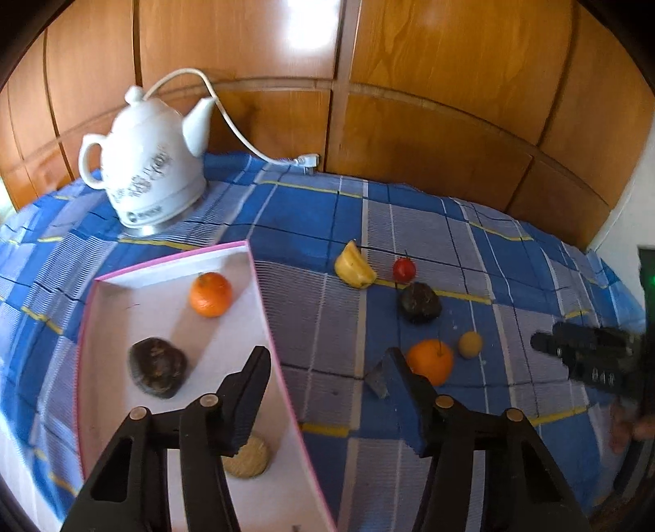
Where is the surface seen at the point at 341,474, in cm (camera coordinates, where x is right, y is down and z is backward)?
(1.2, 13.8, -14.5)

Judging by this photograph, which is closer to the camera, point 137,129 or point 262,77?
point 137,129

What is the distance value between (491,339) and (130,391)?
0.364 metres

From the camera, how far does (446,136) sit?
0.332 m

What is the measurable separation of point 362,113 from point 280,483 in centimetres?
46.3

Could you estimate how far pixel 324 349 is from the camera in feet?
0.690

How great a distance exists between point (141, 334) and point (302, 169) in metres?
0.345

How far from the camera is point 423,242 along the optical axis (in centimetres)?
31.4

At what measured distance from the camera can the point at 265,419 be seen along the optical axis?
0.537ft

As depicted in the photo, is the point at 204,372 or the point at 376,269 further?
the point at 376,269

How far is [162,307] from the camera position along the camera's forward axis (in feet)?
0.685

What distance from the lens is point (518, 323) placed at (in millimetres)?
249

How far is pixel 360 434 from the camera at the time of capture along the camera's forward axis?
0.548 feet

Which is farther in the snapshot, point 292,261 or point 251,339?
point 292,261

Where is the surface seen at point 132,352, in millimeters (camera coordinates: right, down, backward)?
(-148, 52, -146)

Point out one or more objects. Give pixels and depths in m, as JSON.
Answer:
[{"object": "blue checked cloth", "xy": [311, 213], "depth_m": 0.320}, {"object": "white ceramic electric kettle", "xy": [152, 172], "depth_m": 0.220}, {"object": "smooth pink-rimmed tray", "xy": [115, 311], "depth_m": 0.196}]

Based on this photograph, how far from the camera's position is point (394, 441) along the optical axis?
0.541 ft

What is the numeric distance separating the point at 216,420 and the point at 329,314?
17.3cm
